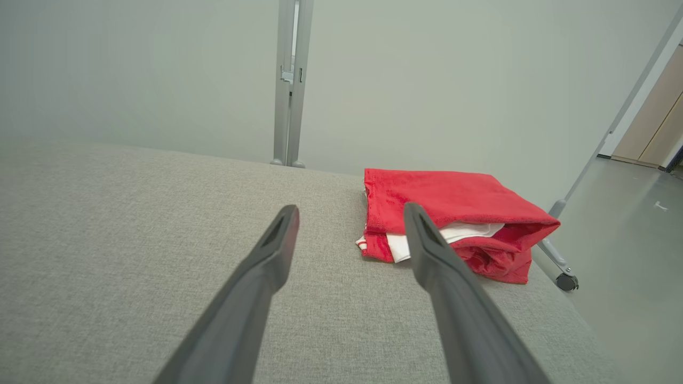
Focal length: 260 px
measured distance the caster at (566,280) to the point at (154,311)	1073 millimeters
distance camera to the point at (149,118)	713 millimeters
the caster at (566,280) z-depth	814 millimeters
